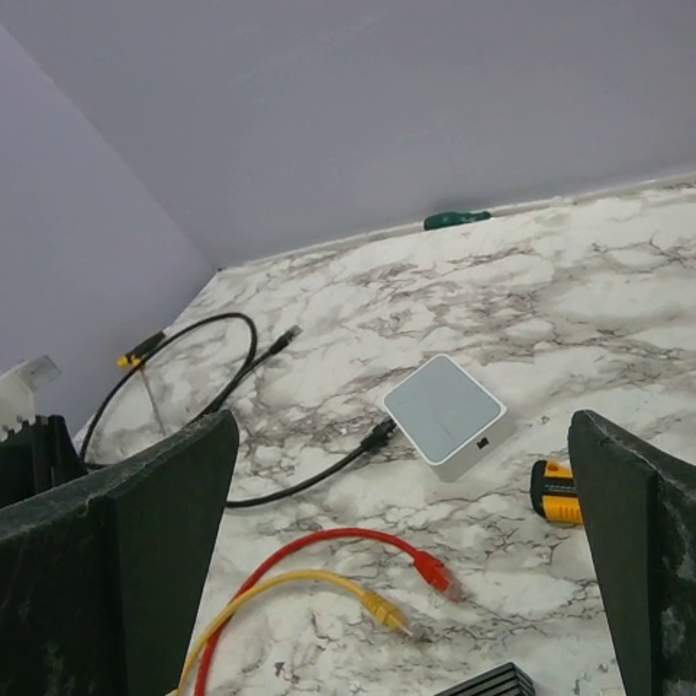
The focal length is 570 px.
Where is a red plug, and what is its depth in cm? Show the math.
Location: (432, 569)
Opposite edges: (416, 553), (459, 596)
Size in the image = √((459 - 416)² + (596 - 553)²) = 61 px
True size ≈ 3.9 cm
Depth = focal length · true size / size in the image = 570 · 3.9 / 61 = 36.4 cm
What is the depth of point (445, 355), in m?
0.48
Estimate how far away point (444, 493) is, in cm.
40.8
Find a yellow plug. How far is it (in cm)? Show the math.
Location: (383, 609)
Opposite edges: (362, 598), (409, 627)
Size in the image = √((409 - 362)² + (627 - 598)²) = 55 px
True size ≈ 3.4 cm
Depth = focal length · true size / size in the image = 570 · 3.4 / 55 = 35.2 cm
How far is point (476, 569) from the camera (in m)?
0.35
